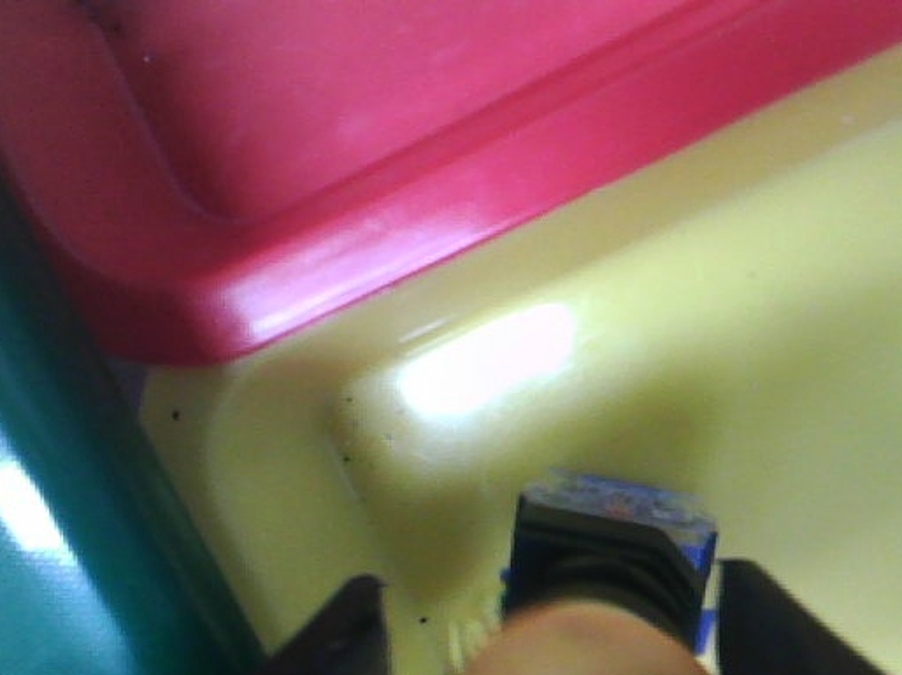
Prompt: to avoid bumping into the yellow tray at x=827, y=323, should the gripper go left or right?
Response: left

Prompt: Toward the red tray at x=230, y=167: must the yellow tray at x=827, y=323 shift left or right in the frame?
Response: left

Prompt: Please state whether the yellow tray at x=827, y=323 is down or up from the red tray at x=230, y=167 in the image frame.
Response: down

